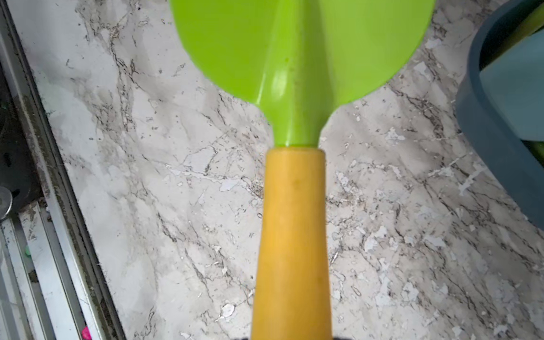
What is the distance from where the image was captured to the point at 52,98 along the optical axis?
0.339 meters

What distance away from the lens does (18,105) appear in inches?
13.40

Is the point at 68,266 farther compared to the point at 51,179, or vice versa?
the point at 51,179

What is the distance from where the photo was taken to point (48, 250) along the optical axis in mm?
296

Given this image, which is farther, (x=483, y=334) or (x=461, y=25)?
(x=461, y=25)

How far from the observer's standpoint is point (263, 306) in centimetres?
6.9

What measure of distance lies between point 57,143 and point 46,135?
21 mm

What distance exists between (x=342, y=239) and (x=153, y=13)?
28.2 cm

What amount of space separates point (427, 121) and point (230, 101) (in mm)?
170

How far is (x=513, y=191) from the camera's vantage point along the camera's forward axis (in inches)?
8.58

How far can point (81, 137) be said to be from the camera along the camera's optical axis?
0.322 metres

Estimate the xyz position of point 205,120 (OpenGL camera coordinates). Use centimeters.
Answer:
(-6.0, 4.2, -29.8)

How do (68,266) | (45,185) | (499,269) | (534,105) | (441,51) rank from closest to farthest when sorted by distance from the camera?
(534,105) < (499,269) < (441,51) < (68,266) < (45,185)

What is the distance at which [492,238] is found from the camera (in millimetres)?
230

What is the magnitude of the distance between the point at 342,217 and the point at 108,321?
0.219 meters

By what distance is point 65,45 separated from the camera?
351 mm

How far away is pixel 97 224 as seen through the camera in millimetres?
297

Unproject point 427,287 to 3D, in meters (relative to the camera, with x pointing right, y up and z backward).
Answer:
(0.115, -0.081, -0.231)

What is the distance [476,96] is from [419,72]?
0.084 m

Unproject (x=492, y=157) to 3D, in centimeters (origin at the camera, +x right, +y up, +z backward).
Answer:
(15.2, 0.7, -21.6)

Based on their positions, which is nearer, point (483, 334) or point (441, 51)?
point (483, 334)

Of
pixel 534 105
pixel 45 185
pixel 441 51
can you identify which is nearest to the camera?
pixel 534 105

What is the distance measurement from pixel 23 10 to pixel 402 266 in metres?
0.468
